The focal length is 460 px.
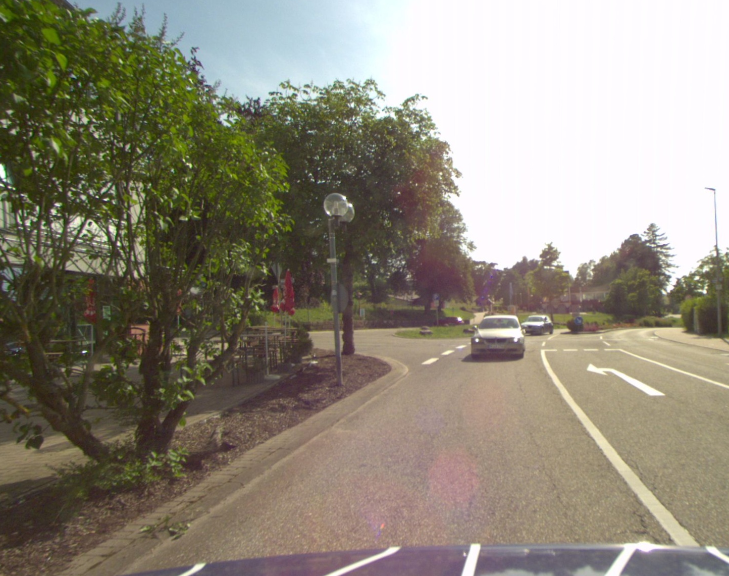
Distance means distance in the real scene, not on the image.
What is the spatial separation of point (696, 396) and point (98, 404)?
8.82 meters

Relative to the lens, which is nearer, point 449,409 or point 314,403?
point 449,409

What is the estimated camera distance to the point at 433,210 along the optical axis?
12054mm

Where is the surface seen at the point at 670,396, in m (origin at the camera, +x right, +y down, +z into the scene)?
(5.48, 1.95, 7.16)

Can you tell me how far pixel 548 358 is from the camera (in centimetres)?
1467

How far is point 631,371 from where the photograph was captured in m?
10.6

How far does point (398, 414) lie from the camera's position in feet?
25.0

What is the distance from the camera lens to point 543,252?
174ft

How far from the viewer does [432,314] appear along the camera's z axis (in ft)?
230

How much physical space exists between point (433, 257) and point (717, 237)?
44992mm

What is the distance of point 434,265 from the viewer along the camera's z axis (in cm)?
6357

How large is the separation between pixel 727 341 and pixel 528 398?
16451 millimetres

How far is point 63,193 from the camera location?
3.27 meters

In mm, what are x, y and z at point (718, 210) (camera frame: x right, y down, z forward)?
(17412, -3956, 19552)

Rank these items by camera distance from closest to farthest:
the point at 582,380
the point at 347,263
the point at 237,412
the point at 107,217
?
1. the point at 107,217
2. the point at 237,412
3. the point at 582,380
4. the point at 347,263

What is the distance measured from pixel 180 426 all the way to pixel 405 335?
2506cm

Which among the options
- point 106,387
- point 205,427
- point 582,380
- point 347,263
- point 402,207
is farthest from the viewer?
point 347,263

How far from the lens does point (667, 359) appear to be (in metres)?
12.8

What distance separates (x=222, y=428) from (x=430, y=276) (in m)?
64.3

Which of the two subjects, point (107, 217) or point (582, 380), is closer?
point (107, 217)

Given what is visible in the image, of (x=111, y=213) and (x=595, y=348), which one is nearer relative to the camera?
(x=111, y=213)

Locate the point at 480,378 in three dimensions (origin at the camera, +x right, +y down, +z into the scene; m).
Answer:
(2.92, 2.24, 11.00)

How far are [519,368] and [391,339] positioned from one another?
14721 millimetres
